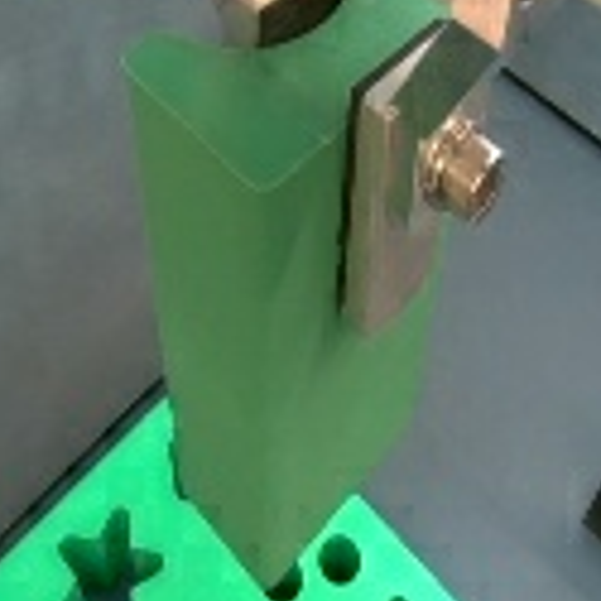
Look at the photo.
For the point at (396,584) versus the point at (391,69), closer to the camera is the point at (391,69).
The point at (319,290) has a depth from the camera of 143 mm.
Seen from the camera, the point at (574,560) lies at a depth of 448 mm.
